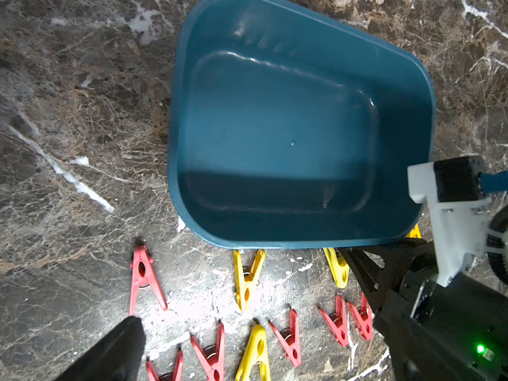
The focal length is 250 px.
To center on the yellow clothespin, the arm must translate right.
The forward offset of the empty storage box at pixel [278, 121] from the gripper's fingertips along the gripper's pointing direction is 18.6 centimeters.
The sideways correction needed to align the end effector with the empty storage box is 1.6 centimeters to the right.
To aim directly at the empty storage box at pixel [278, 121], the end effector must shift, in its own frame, up.
